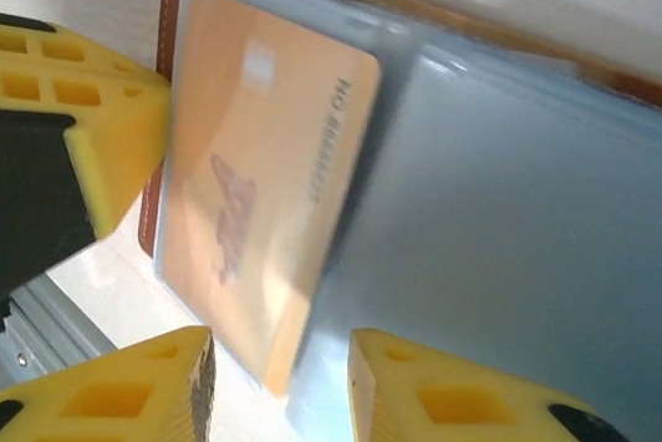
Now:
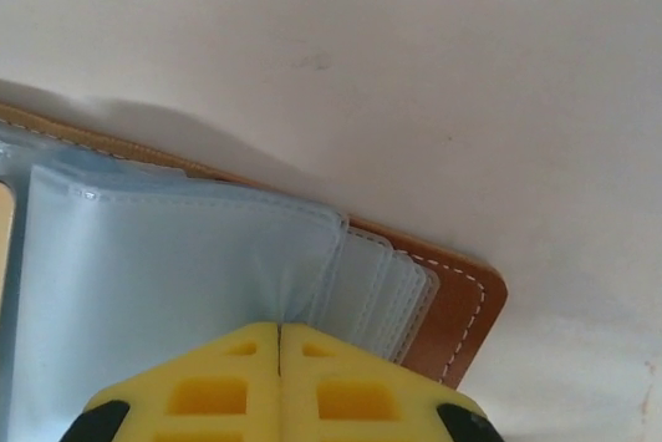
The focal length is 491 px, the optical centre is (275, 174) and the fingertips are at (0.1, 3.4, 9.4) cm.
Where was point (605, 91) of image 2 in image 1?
out of view
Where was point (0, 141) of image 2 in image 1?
[378, 16]
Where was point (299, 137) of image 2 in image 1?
out of view
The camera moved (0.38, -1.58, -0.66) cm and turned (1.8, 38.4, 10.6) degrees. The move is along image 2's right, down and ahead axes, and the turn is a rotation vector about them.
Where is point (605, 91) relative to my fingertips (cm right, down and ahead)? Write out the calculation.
Same point in image 1: out of view, so can't triangulate
Estimated depth ≈ 8.1 cm
Right of the camera = (x - centre x) · depth / focal length = (605 - 275) · 8.1 / 491 = 5.4 cm
Down from the camera = (y - centre y) · depth / focal length = (91 - 174) · 8.1 / 491 = -1.4 cm
Offset = (right, down, depth) - fingertips = (5.4, -1.4, 8.1) - (0.1, 3.4, 9.4) = (5.3, -4.8, -1.3) cm
Would the fingertips close on that exact spot? no
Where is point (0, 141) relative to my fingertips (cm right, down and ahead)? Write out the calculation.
Same point in image 1: (378, 16)
Lens distortion: small
Corrected for the turn = (378, 16) rotated by (-1.8, -38.4, -10.6) degrees = (-3, 32)
Shift in y = 32 - 141 = -109 px
Pixels from centre = 32 - 174 = -142 px
Depth = (focal length · move down - pixels from centre · move ahead) / shift = (491 · (-1.58) - (-142) · (-0.66)) / (-109) = (-775.78 - 93.72) / (-109) = -869.5 / (-109) = 8.0 cm
Right of the camera = (x - centre x) · depth / focal length = (0 - 275) · 8.0 / 491 = -4.5 cm
Down from the camera = (y - centre y) · depth / focal length = (141 - 174) · 8.0 / 491 = -0.5 cm
Offset = (right, down, depth) - fingertips = (-4.5, -0.5, 8.0) - (0.1, 3.4, 9.4) = (-4.6, -3.9, -1.4) cm
Would the fingertips close on that exact spot? no
